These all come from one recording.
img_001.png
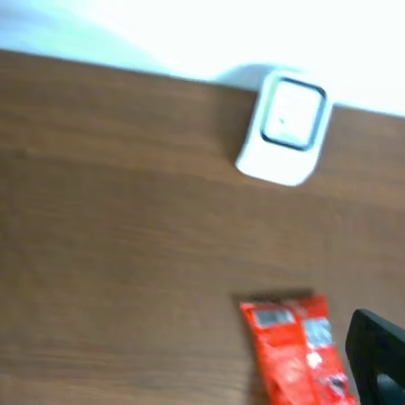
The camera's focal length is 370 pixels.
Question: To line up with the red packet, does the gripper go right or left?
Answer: Right.

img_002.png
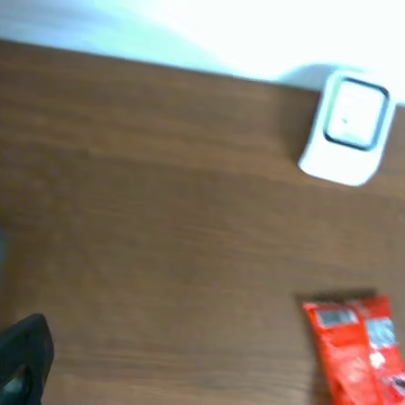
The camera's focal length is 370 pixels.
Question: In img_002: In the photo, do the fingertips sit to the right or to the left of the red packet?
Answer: Left.

